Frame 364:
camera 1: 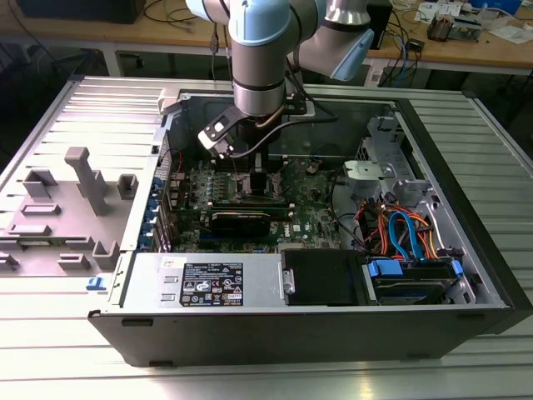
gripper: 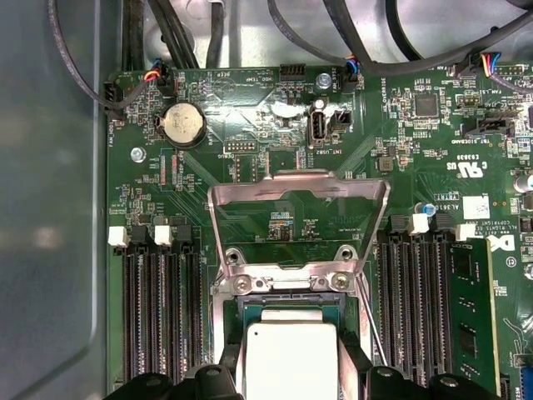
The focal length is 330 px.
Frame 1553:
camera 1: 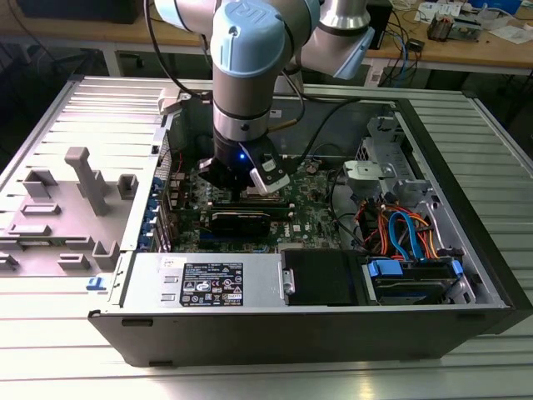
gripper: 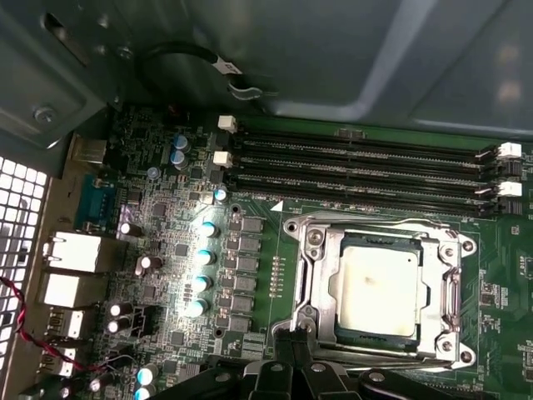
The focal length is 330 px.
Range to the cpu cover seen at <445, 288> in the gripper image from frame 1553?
It's 166 mm away.
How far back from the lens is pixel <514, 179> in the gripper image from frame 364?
Around 165 mm.
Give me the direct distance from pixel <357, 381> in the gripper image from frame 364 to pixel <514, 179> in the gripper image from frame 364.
Looks like 130 mm.
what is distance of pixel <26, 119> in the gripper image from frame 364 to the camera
About 115 mm from the camera.
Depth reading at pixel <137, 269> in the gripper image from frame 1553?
177 mm, roughly.
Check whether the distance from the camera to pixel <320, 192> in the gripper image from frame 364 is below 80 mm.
no
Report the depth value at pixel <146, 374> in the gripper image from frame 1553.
It's 163 mm away.
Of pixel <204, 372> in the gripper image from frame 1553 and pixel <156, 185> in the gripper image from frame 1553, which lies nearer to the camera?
Pixel <204, 372> in the gripper image from frame 1553 is closest.
